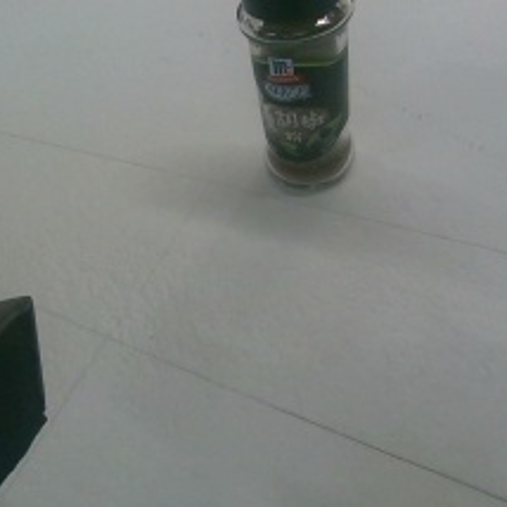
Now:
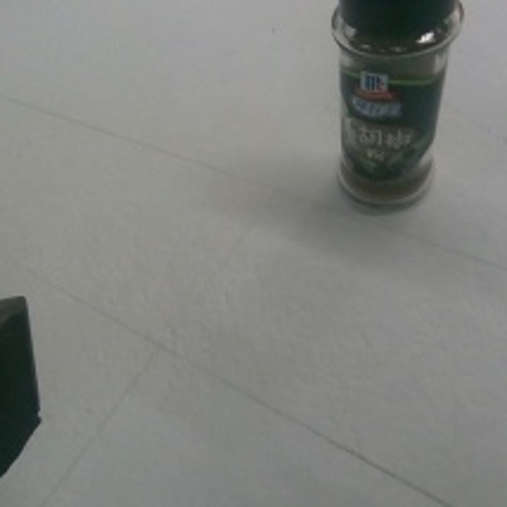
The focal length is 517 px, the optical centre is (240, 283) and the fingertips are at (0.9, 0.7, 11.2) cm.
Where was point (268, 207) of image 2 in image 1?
[203, 198]
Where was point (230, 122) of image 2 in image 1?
[164, 123]
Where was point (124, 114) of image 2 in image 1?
[60, 125]
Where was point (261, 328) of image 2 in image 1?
[203, 309]
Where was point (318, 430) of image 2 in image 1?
[262, 397]
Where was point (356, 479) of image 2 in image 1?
[300, 439]
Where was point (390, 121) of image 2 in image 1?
[301, 102]
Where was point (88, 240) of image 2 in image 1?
[32, 246]
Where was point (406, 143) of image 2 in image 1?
[320, 123]
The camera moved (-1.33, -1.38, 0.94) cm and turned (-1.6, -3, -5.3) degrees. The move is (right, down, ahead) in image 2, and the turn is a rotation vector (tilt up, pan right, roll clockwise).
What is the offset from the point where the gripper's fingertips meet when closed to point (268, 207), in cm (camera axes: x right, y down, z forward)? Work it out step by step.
In image 1: (203, 198)
Lens distortion: small
Corrected for the turn = (203, 198) rotated by (1.6, 3, 5.3) degrees = (239, 181)
Shift in x = 239 − 268 = -29 px
Pixels from centre = 239 − 240 = -1 px
Depth = (focal length × move right − pixels from centre × move ahead) / shift = (517 × (-1.33) − (-1) × 0.94) / (-29) = (-687.61 − (-0.94)) / (-29) = -686.67 / (-29) = 23.7 cm
Right of the camera = (x − centre x) × depth / focal length = (268 − 240) × 23.7 / 517 = 1.3 cm
Down from the camera = (y − centre y) × depth / focal length = (207 − 283) × 23.7 / 517 = -3.5 cm
Offset = (right, down, depth) − fingertips = (1.3, -3.5, 23.7) − (0.9, 0.7, 11.2) = (0.4, -4.2, 12.5) cm
Would the fingertips close on that exact spot? no
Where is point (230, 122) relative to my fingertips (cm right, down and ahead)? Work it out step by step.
In image 1: (164, 123)
Lens distortion: small
Corrected for the turn = (164, 123) rotated by (1.6, 3, 5.3) degrees = (207, 103)
Shift in x = 207 − 230 = -23 px
Pixels from centre = 207 − 240 = -33 px
Depth = (focal length × move right − pixels from centre × move ahead) / shift = (517 × (-1.33) − (-33) × 0.94) / (-23) = (-687.61 − (-31.02)) / (-23) = -656.59 / (-23) = 28.5 cm
Right of the camera = (x − centre x) × depth / focal length = (230 − 240) × 28.5 / 517 = -0.6 cm
Down from the camera = (y − centre y) × depth / focal length = (122 − 283) × 28.5 / 517 = -8.9 cm
Offset = (right, down, depth) − fingertips = (-0.6, -8.9, 28.5) − (0.9, 0.7, 11.2) = (-1.5, -9.6, 17.3) cm
Would the fingertips close on that exact spot? no
